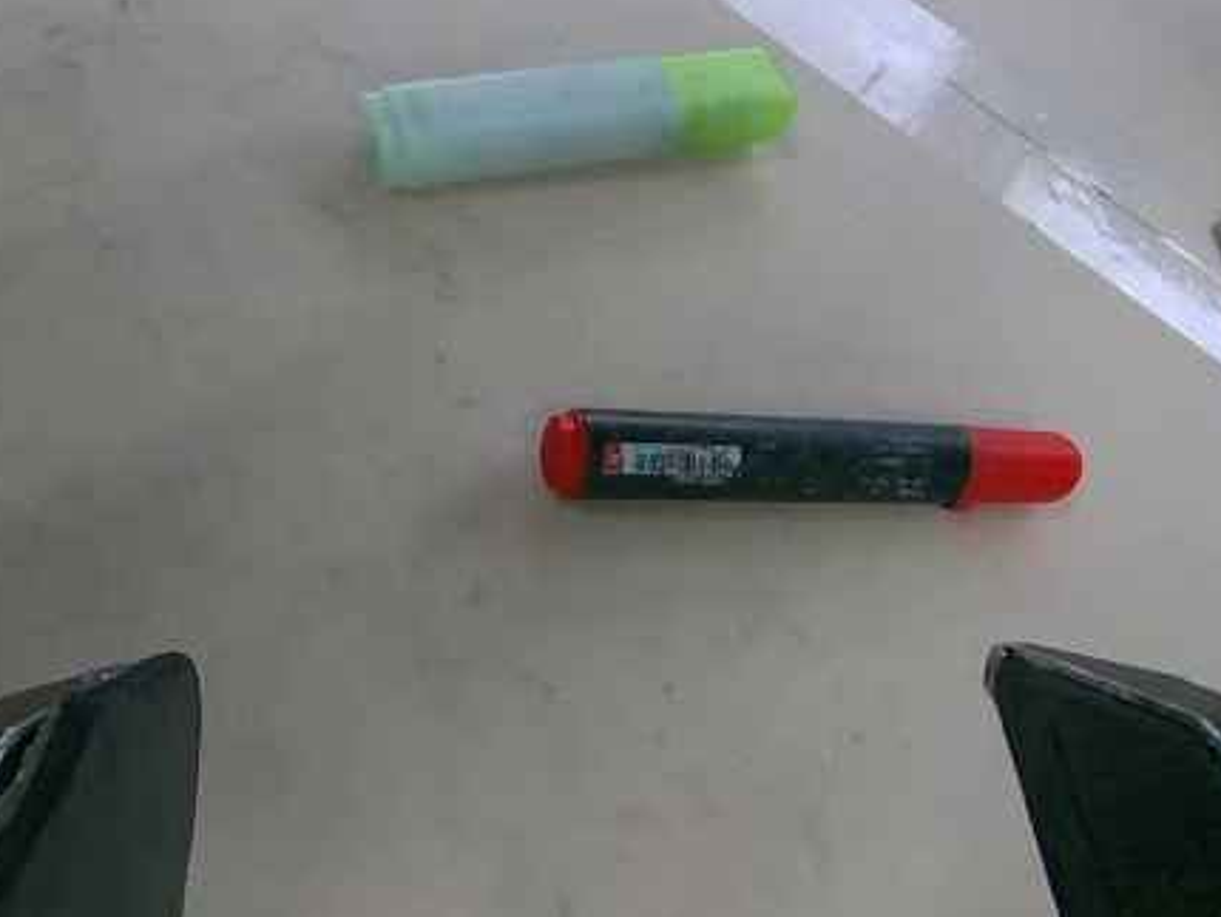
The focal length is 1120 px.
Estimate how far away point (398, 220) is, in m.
0.219
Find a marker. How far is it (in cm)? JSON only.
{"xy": [805, 458], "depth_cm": 20.5}
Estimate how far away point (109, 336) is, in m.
0.196
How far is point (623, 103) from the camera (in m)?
0.236
